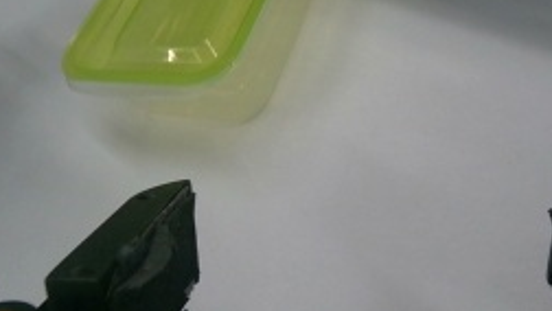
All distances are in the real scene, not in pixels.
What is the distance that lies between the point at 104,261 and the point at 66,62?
0.215m

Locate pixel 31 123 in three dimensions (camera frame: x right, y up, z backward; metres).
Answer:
(-0.159, 0.020, -0.335)

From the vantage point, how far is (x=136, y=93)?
9.13 inches

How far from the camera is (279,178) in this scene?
9.08 inches

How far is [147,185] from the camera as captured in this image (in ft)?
0.867

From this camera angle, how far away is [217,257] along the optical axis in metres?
0.222

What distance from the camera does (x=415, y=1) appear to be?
254mm

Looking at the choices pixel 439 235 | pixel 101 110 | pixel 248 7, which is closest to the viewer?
pixel 439 235

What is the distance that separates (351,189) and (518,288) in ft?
0.263

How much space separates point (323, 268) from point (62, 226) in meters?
0.156

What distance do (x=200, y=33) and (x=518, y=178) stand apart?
0.515 ft

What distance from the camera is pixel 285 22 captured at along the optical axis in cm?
28.7

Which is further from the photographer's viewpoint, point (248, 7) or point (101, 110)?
point (101, 110)

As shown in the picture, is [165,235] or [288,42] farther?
[288,42]

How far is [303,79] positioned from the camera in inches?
10.12

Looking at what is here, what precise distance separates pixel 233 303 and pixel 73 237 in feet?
0.358

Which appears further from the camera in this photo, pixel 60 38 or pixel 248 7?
pixel 60 38

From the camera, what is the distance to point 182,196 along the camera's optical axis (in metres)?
0.094

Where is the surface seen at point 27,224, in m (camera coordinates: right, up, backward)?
(-0.140, -0.040, -0.286)

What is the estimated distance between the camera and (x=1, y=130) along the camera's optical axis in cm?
34.4

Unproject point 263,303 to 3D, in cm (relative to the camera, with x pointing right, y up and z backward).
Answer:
(-0.5, -6.3, -20.0)

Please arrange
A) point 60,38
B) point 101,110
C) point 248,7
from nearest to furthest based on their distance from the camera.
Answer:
point 248,7 < point 101,110 < point 60,38

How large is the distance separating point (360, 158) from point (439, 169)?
3.7cm
